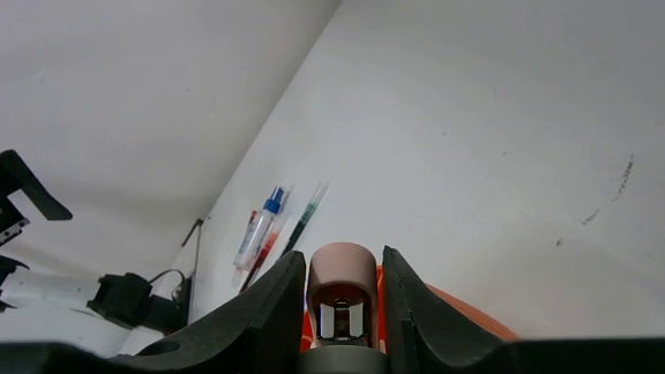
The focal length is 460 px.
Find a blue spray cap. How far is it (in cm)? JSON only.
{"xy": [273, 204], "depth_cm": 66.4}
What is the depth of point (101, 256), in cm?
112.2
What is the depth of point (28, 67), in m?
0.902
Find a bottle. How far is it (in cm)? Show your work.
Pixel: (258, 230)
Edge pixels: (239, 269), (279, 186)
Size in the image = √((279 - 239)² + (269 - 186)²) = 92 px
True size ≈ 13.3 cm
Distance = focal length × true size / size in the image = 460 × 13.3 / 92 = 66.5 cm
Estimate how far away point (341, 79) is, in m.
0.723
